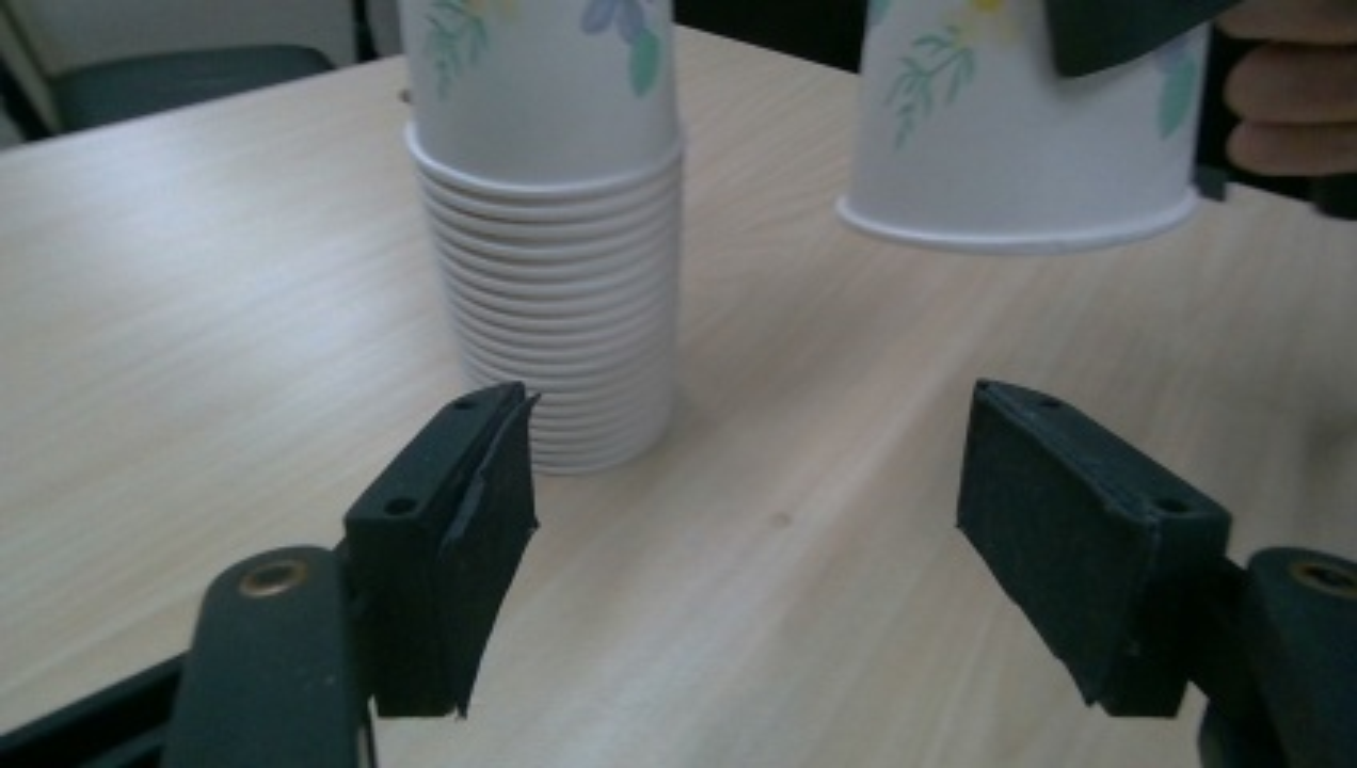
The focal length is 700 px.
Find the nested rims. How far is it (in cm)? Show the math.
Position in the image: (545, 337)
Edge pixels: (449, 299), (676, 307)
Span in pixels = √((676 − 449)² + (307 − 299)²) = 227 px
Real span ≈ 6.4 cm
Distance from the camera = focal length × real span / span in pixels = 700 × 6.4 / 227 = 19.7 cm
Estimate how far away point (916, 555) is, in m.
0.209
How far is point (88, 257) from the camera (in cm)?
30.3
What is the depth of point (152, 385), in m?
0.247
